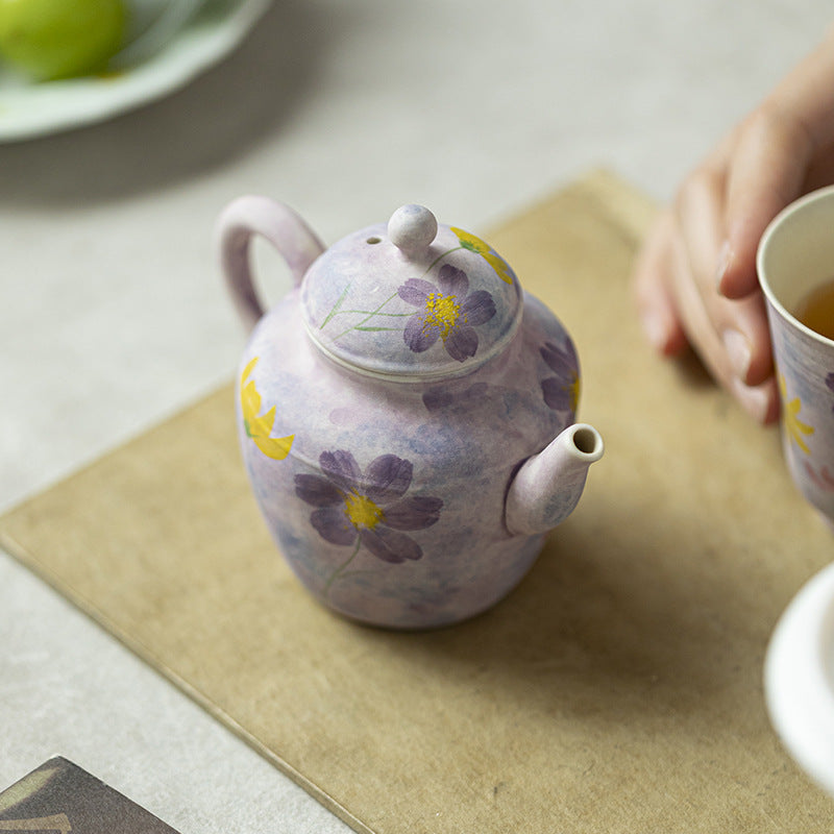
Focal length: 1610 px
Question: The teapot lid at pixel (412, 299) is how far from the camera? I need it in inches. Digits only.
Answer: 15.4

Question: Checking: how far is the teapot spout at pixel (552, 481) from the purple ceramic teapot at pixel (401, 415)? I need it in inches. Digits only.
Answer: 1.6

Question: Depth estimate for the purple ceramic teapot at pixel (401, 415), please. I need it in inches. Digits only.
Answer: 15.8

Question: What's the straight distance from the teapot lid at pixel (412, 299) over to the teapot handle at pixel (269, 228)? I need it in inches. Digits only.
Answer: 2.5

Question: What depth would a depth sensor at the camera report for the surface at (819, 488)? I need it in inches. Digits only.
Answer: 17.7

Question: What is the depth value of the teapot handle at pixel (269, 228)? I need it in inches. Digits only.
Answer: 17.1

